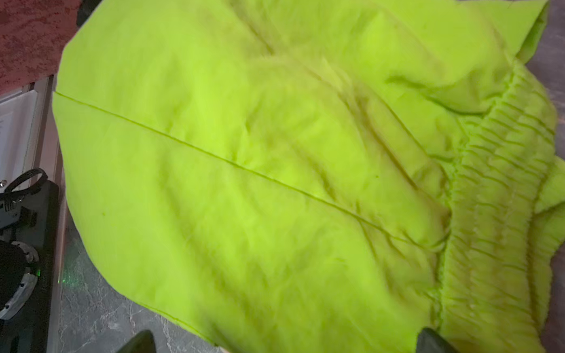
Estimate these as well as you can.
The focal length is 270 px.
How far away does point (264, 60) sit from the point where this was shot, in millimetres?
143
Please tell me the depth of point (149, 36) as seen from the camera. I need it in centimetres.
15.3
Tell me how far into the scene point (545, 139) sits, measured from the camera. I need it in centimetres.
15.4
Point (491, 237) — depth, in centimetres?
13.7
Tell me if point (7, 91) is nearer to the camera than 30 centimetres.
no
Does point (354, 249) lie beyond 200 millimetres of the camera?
no
